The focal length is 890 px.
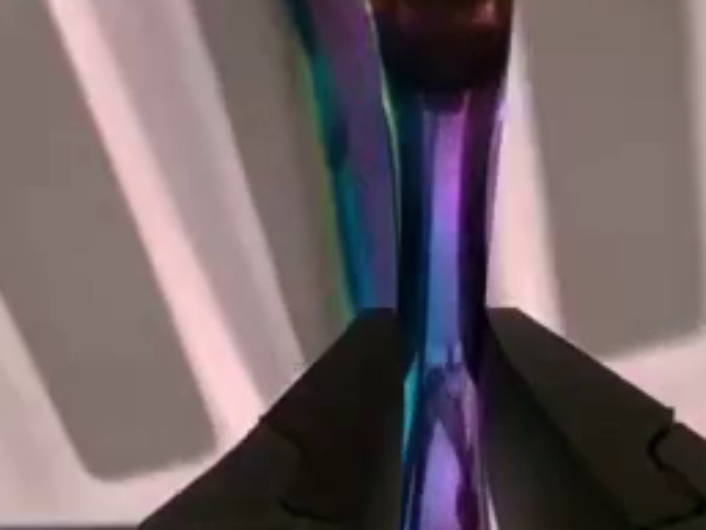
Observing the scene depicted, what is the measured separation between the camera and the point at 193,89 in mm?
174

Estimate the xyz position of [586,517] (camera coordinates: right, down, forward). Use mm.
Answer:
(18, 20, 71)

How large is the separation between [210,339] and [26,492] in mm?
61

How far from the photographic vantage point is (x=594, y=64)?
17.4cm

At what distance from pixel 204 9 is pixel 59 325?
0.077 meters

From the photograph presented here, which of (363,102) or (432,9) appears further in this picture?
(363,102)

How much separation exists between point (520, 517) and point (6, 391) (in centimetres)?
14.8

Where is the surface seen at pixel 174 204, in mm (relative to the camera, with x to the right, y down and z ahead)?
(-37, -13, 185)

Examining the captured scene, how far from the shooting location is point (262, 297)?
0.197 m

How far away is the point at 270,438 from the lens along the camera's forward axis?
0.239 ft

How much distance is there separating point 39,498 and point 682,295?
159mm

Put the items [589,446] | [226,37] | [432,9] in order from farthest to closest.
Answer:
[226,37] > [432,9] > [589,446]

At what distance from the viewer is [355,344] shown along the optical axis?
9.3cm

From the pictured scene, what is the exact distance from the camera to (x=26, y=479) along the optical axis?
213 millimetres

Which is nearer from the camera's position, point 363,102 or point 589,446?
point 589,446

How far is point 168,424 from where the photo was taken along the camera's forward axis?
20.9 centimetres

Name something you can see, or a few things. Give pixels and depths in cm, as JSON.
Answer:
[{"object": "thin iridescent blue-purple utensil", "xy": [413, 116], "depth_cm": 9.9}]

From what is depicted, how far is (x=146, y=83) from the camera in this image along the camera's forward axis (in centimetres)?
17.2
